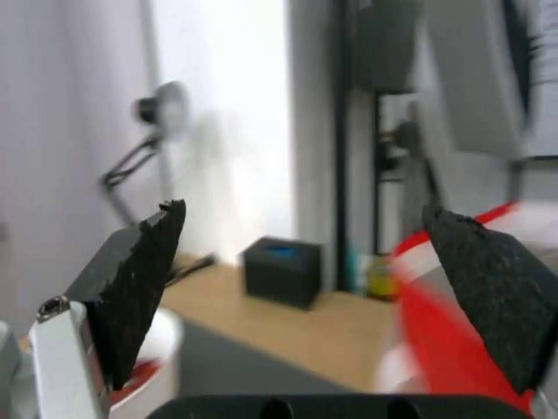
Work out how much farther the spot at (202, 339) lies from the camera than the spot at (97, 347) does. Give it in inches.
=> 22.7
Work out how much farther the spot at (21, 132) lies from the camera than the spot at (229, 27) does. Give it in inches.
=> 5.3
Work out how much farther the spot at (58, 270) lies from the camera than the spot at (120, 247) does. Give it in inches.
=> 37.1
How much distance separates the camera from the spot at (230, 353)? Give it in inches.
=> 24.1
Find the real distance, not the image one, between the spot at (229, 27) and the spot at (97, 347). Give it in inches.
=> 33.1
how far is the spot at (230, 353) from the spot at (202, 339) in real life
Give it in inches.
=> 3.3
